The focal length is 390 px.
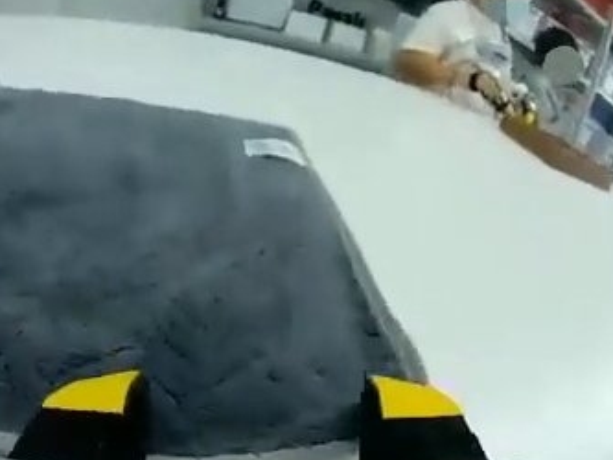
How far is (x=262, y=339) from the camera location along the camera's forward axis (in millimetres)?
155

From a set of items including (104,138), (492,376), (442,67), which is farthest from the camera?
(442,67)

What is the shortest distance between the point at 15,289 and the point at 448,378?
0.202m

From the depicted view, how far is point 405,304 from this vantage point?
0.216 m

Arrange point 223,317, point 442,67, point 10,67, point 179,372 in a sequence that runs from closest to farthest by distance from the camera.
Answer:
point 179,372, point 223,317, point 10,67, point 442,67

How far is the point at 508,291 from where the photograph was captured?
26.3cm

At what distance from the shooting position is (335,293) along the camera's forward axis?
19.5cm

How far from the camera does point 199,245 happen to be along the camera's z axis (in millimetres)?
193

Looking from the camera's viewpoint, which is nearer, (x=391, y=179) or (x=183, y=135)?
(x=183, y=135)

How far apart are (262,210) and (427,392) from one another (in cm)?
16.0

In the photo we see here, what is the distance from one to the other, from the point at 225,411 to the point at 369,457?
57 millimetres

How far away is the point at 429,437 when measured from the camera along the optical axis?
8.1 cm

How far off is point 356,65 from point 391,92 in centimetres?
170.0

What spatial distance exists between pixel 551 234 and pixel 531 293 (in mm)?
182

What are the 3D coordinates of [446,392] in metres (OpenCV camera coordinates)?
(0.069, 0.077, 0.167)

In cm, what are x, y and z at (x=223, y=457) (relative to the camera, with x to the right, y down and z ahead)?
(-2.4, 7.5, 11.0)

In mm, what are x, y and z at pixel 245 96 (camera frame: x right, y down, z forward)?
(-76, -173, 480)

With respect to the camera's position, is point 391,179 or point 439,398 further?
point 391,179

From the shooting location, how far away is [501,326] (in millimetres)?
223

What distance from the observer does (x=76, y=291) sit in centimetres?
14.1

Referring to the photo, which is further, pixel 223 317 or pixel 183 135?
pixel 183 135

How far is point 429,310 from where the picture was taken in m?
0.218

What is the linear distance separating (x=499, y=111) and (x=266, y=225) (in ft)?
3.788
